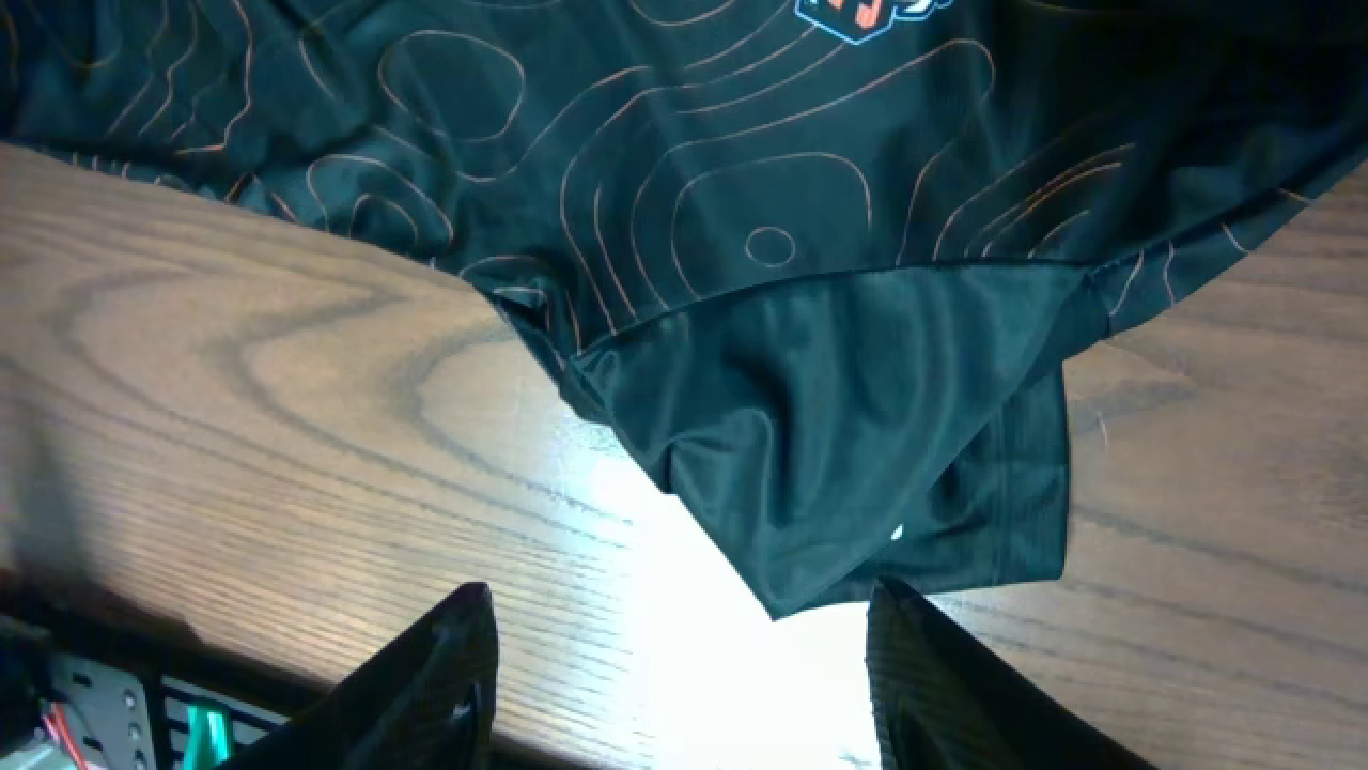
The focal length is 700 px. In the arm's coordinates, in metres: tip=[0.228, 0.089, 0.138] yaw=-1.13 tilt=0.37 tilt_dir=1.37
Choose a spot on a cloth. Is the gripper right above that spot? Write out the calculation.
Cloth: at (804, 210)
Going straight down, the gripper lands at: (801, 413)
Error right in the image ~ -0.004 m
Error up in the image ~ 0.060 m
Image right, in the arm's axes = (cos(yaw), sin(yaw)) = (cos(-1.13), sin(-1.13)) = (0.427, -0.904)
Image up, in the arm's axes = (-sin(yaw), cos(yaw)) = (0.904, 0.427)
Move = error right * image right + error up * image up = -0.004 * (0.427, -0.904) + 0.060 * (0.904, 0.427) = (0.053, 0.029) m
Goal = tip + move = (0.228, 0.089) + (0.053, 0.029) = (0.281, 0.118) m
Length of the move = sqrt(0.053**2 + 0.029**2) = 0.060 m
Lined up (within 0.02 m)? 0.060 >= 0.02, so no
